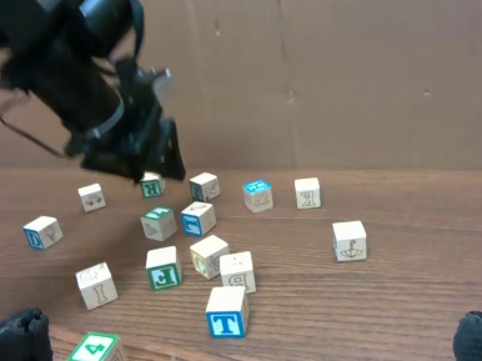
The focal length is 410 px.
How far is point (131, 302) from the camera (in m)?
0.398
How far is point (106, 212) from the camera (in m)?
0.582
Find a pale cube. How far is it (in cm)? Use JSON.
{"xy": [95, 281], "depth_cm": 39.6}
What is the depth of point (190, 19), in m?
0.596
